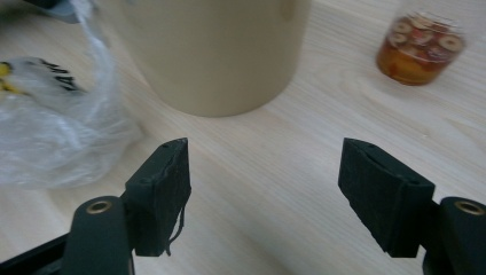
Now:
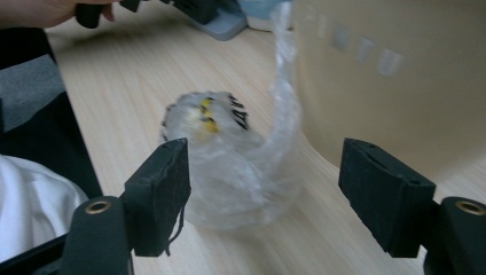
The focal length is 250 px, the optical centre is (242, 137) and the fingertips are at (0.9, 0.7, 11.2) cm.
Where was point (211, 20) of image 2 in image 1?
[57, 3]
